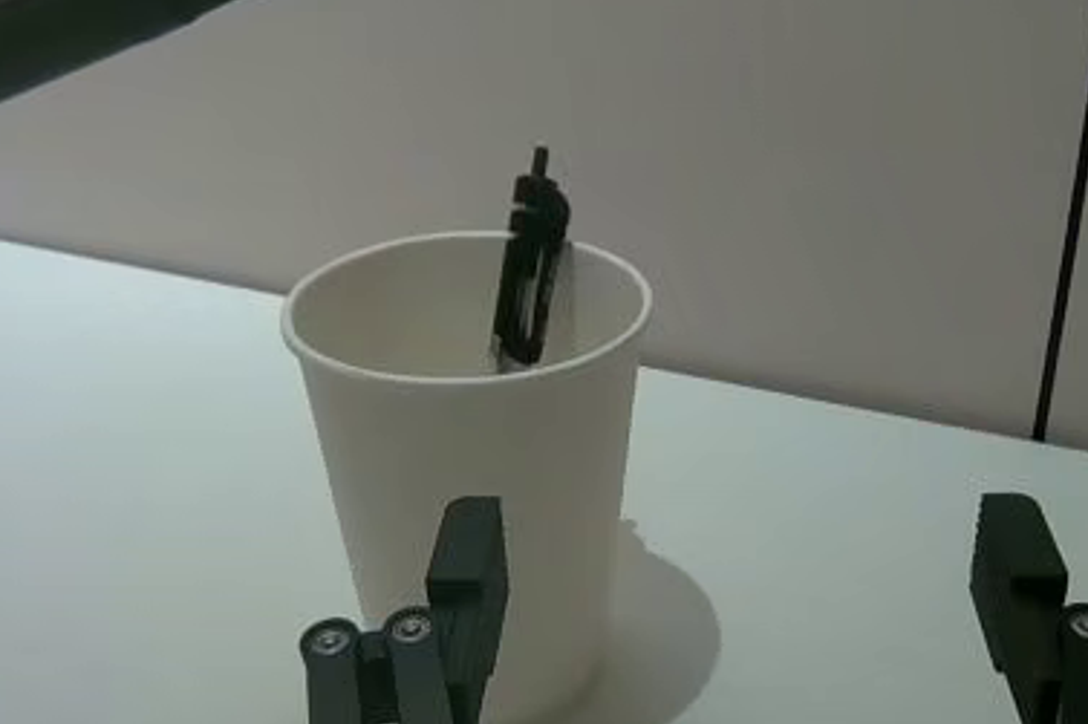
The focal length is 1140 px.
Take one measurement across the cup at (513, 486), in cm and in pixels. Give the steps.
Real size ≈ 7.1 cm
Opposite edges: (324, 460), (619, 501)
Apparent size = √((619 - 324)² + (501 - 460)²) = 298 px
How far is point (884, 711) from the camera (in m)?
0.307
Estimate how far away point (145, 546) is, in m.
0.366
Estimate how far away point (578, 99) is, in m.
0.456
